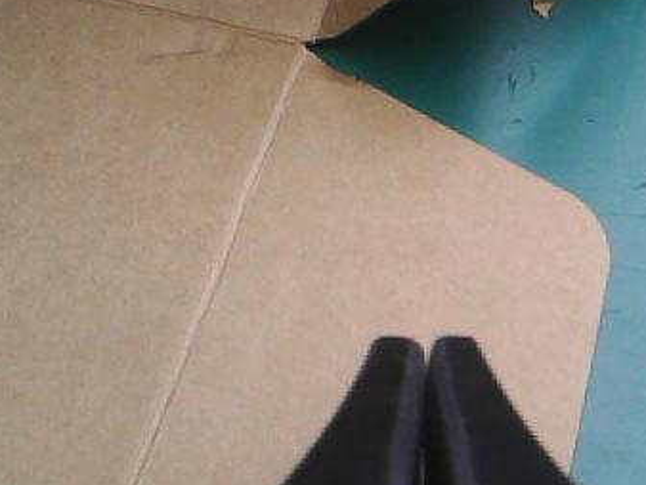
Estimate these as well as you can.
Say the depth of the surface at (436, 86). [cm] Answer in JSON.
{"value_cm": 26.0}

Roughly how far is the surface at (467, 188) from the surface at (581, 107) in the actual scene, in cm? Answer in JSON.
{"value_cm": 4.0}

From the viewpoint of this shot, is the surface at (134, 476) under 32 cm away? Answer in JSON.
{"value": true}

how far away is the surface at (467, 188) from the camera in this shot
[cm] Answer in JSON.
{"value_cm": 24.7}

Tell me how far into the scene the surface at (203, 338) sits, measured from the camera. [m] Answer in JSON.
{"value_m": 0.242}

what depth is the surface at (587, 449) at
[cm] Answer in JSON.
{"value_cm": 22.1}

